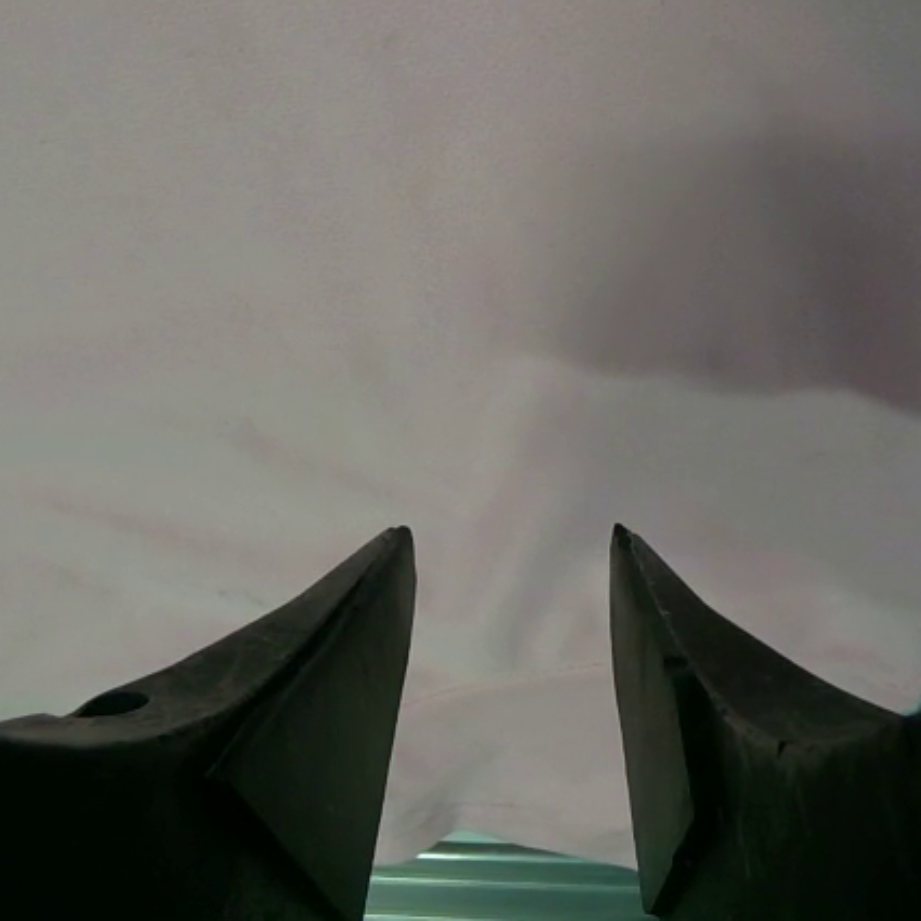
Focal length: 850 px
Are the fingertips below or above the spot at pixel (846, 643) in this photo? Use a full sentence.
In the photo, the fingertips are above the spot at pixel (846, 643).
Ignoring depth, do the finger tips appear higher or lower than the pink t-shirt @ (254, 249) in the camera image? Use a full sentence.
In the camera image, the finger tips appear lower than the pink t-shirt @ (254, 249).
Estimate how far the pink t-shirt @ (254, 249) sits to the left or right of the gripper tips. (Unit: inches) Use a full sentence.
Lining my fingers up with the pink t-shirt @ (254, 249) takes a sideways move of 2.2in left.
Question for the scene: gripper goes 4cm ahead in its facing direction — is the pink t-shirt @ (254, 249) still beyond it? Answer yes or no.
yes
